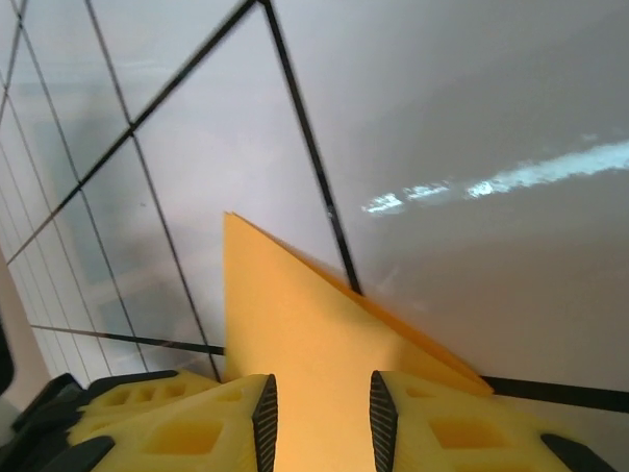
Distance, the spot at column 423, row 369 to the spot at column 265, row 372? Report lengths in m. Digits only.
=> 0.071
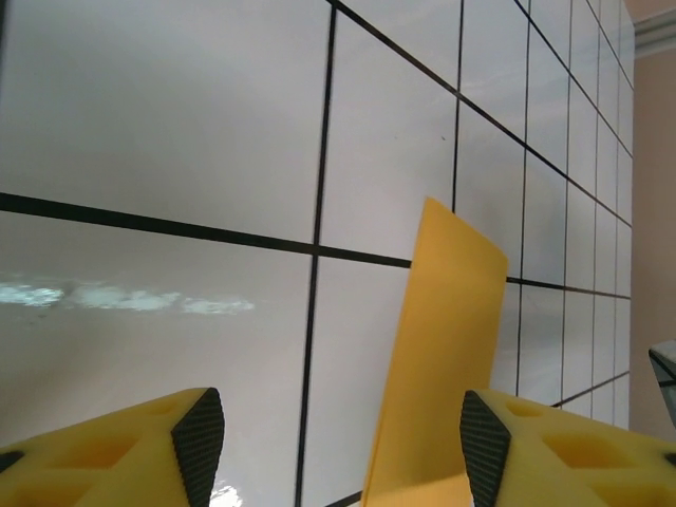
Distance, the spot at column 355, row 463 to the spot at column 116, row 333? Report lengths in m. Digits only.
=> 0.113
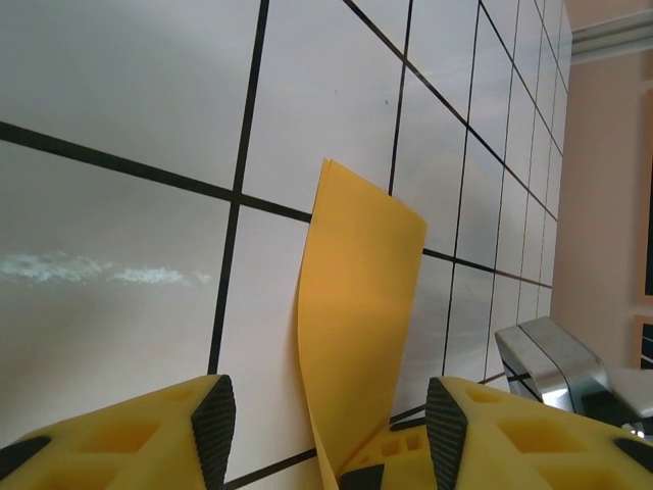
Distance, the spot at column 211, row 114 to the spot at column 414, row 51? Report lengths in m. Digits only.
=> 0.151
